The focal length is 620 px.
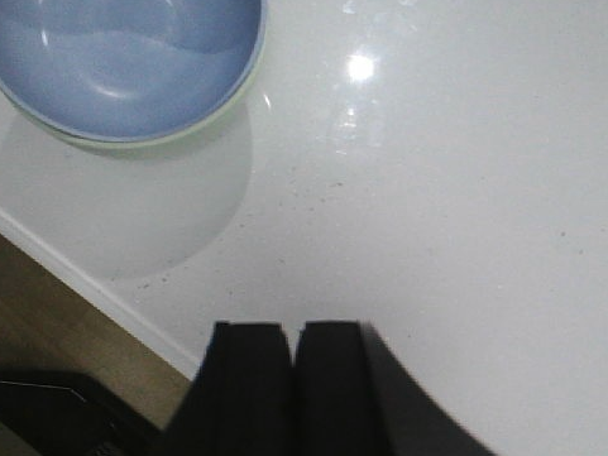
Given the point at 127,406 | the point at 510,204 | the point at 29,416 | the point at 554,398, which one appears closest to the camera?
the point at 554,398

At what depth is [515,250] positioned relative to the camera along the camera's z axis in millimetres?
331

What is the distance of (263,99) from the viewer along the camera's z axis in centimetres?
34.9

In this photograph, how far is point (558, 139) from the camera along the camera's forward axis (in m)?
0.350

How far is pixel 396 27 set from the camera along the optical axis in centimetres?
36.6

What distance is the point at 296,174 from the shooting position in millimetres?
337

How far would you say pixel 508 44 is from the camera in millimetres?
366

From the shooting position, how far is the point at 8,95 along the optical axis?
27.4cm

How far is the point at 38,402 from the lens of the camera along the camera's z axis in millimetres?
900

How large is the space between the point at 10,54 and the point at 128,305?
13.5 cm

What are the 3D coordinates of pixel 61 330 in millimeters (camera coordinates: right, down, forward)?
(-394, 166, 1010)

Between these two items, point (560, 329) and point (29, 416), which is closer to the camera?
point (560, 329)

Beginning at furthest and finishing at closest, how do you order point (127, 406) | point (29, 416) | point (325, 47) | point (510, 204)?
1. point (127, 406)
2. point (29, 416)
3. point (325, 47)
4. point (510, 204)

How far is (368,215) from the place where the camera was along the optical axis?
13.10 inches

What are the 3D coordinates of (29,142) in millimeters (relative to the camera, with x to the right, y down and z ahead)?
(-150, -47, 336)

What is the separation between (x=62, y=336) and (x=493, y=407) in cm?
85.2

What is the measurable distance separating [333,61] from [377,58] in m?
0.026

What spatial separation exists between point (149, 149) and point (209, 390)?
0.865ft

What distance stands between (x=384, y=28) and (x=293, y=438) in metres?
0.320

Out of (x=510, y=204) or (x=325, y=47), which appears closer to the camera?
(x=510, y=204)

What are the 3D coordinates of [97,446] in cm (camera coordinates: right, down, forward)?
(-28.8, 30.5, 88.0)

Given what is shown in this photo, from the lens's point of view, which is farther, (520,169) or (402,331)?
(520,169)

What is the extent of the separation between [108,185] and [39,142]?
0.152 ft
